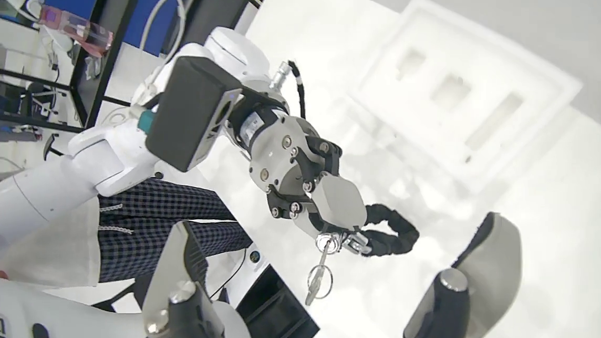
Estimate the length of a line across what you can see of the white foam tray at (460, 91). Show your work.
Physical span ~ 20.5 cm
Edge pixels: (417, 147), (502, 36)
Span in the image = sqrt((502 - 417)**2 + (147 - 36)**2) = 140 px
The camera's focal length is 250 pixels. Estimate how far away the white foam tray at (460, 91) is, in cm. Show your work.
Distance = focal length * physical span / span in the image = 250 * 20.5 / 140 = 36.6 cm
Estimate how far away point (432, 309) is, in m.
0.075
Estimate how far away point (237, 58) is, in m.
0.264
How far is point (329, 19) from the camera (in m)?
0.549
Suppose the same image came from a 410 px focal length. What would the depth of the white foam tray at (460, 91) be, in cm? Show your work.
Distance = focal length * physical span / span in the image = 410 * 20.5 / 140 = 60.0 cm
